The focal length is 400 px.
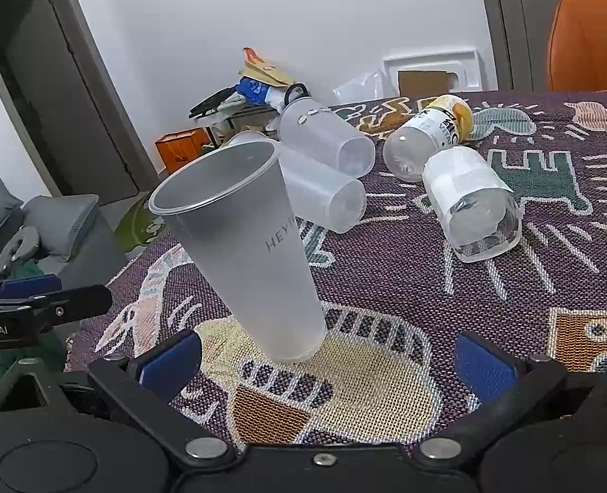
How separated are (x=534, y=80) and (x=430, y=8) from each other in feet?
1.825

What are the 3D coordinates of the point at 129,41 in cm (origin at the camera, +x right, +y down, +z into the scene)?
(-118.1, -135.3, 223.2)

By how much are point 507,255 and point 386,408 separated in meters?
0.161

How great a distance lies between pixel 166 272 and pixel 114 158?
2.724 meters

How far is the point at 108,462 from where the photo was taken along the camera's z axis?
0.050m

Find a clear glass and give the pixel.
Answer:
(471, 202)

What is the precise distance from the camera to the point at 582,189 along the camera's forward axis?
31.7 cm

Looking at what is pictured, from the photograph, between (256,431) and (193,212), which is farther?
(256,431)

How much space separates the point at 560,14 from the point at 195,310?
84.0 cm

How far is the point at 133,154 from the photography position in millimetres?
2688

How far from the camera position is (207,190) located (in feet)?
0.851

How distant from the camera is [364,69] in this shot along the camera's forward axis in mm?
1800

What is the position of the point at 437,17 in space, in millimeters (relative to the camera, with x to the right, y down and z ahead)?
(576, -1005, 1470)

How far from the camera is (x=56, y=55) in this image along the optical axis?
2.234 metres

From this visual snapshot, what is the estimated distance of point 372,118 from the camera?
0.606m

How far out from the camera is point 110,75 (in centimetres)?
251.1

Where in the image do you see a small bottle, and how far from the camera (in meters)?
(430, 133), 0.393 meters

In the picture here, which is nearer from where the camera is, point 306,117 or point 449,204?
point 449,204

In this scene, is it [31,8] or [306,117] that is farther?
[31,8]
